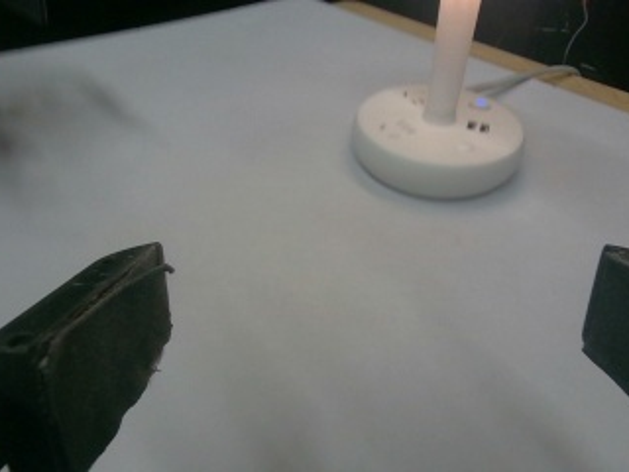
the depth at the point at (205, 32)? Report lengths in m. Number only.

0.510

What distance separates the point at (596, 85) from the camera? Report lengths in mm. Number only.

438

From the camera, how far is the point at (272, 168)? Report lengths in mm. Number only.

304

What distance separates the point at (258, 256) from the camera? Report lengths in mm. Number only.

241

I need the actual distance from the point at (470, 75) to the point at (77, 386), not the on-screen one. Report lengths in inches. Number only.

17.4

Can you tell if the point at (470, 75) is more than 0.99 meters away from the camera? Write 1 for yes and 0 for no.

0

